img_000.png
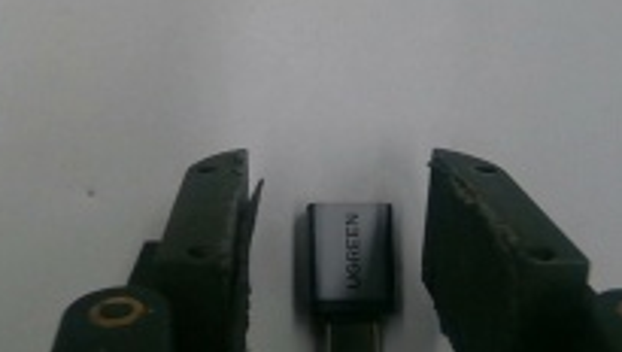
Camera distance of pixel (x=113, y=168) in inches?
4.6 in
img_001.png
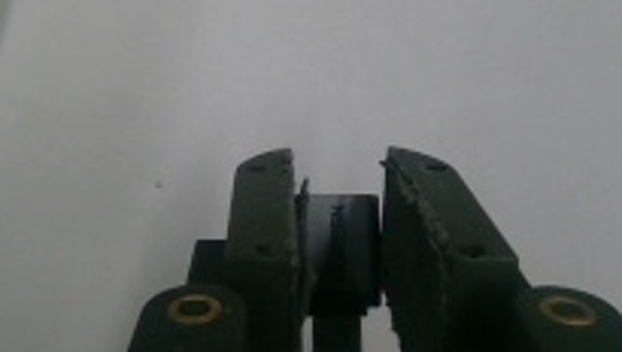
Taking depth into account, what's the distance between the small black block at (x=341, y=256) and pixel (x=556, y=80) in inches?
3.6 in
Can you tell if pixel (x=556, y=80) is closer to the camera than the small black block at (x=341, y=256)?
no
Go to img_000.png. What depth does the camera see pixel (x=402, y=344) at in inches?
4.5 in
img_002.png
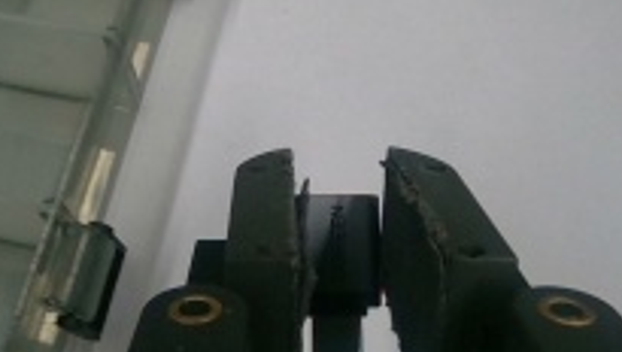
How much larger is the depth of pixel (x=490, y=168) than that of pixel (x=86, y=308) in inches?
2.0 in
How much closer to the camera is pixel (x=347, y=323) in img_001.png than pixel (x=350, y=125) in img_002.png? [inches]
4.8 in
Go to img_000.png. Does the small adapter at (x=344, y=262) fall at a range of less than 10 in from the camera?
yes
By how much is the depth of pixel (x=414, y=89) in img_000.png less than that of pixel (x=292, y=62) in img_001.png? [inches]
1.1 in
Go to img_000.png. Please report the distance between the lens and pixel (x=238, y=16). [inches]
4.9 in
